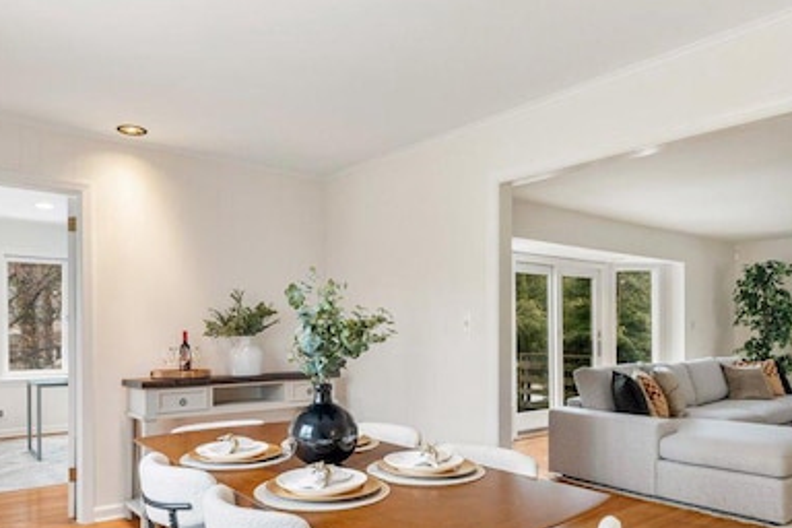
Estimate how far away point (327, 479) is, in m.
1.802
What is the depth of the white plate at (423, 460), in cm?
205.7
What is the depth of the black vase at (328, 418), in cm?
204.5
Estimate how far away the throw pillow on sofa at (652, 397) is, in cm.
468.8
